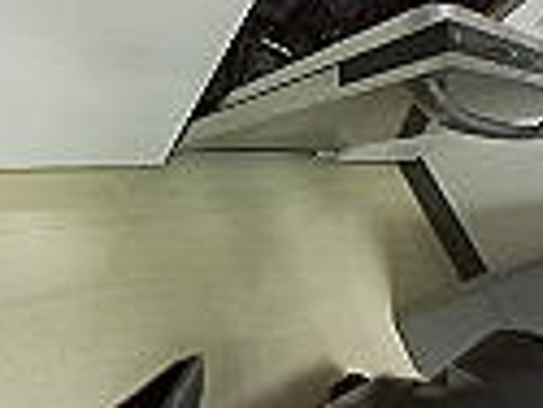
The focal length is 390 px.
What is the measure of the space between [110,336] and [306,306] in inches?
21.25

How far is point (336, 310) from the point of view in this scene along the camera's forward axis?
3.872 feet

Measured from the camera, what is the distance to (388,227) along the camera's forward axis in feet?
4.960

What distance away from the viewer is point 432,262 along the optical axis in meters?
1.549

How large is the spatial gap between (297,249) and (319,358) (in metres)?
0.313

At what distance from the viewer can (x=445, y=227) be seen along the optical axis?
1653mm

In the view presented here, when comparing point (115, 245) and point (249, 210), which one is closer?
point (115, 245)

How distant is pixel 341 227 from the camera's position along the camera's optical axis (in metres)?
1.362

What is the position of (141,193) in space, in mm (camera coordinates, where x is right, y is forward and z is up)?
(-340, 1013, 28)

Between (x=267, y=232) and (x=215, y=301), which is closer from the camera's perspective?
(x=215, y=301)

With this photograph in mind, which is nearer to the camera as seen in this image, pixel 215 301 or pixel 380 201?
pixel 215 301

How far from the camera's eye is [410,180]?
5.653 ft

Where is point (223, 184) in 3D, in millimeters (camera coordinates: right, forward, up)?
(-145, 1188, 59)

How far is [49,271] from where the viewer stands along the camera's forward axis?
81.7 centimetres

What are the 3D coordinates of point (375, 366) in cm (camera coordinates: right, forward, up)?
(30.8, 118.2, -48.5)

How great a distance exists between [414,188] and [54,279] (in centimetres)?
140.8

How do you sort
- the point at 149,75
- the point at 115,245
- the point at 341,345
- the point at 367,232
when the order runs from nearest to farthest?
the point at 149,75 → the point at 115,245 → the point at 341,345 → the point at 367,232

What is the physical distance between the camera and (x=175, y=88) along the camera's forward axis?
2.527ft

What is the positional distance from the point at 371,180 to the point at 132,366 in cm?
110.8

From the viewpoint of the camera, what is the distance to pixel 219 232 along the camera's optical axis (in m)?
1.090

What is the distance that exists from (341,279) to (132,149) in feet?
2.428

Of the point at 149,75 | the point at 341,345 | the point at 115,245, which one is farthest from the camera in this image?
the point at 341,345

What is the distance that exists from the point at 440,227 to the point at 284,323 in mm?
922
